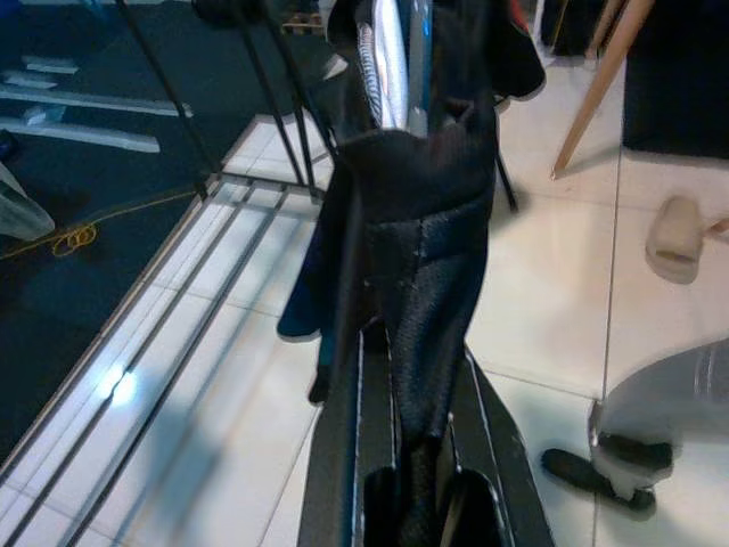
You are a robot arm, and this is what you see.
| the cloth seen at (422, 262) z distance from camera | 3.0in. |
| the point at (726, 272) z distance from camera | 40.3in. |
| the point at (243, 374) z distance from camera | 39.5in. |
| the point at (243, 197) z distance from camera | 51.2in. |
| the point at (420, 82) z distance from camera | 4.0in. |
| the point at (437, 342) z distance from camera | 2.9in. |
